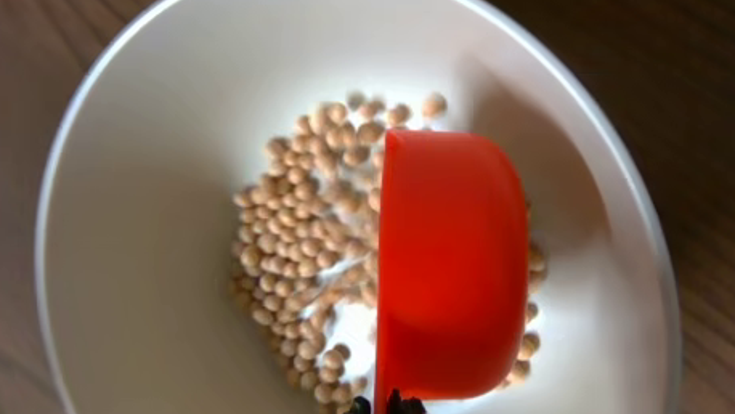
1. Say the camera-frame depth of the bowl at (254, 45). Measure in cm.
About 13.6 cm from the camera.
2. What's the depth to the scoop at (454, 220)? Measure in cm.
9.7 cm.
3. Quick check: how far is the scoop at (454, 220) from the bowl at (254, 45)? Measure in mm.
I'd say 77 mm.
